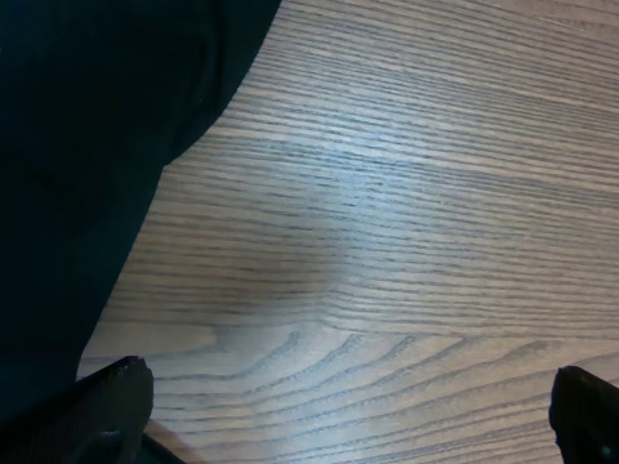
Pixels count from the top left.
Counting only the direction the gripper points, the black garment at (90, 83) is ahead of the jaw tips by 9.7 centimeters.
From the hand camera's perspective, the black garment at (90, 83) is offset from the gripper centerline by 5.4 centimeters up.
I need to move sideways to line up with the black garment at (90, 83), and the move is 10.1 centimeters to the left.
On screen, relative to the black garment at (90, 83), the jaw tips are lower.
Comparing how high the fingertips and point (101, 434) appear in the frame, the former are higher.
